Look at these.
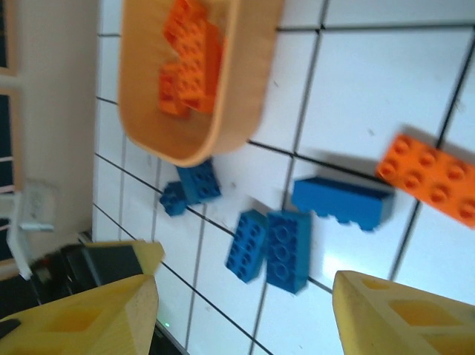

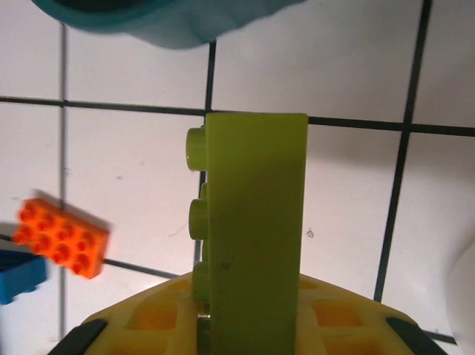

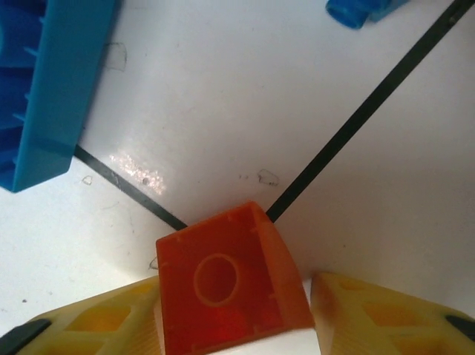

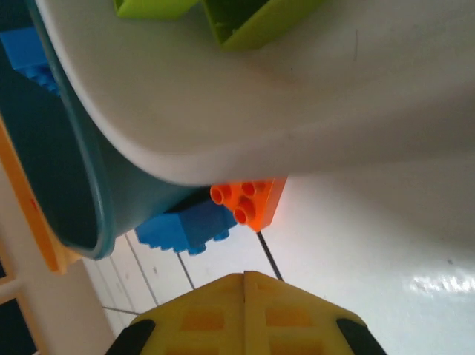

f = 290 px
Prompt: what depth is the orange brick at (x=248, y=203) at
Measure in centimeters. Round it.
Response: 13

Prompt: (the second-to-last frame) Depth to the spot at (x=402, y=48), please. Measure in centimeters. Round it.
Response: 7

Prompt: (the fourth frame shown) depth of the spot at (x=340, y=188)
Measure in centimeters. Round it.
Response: 10

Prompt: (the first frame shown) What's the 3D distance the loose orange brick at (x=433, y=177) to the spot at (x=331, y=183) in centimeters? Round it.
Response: 6

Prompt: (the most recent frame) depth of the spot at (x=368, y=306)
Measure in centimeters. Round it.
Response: 11

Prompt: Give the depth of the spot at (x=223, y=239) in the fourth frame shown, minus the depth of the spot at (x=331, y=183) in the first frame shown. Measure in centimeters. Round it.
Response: -6

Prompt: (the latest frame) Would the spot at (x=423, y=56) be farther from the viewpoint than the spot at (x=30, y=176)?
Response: Nope

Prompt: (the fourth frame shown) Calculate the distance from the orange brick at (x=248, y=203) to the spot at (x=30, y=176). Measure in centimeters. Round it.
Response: 17

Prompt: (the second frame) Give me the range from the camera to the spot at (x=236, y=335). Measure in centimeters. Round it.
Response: 7

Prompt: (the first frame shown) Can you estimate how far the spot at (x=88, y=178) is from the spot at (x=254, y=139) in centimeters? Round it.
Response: 44

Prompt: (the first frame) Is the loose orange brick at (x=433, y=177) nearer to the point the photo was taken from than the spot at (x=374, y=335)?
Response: Nope

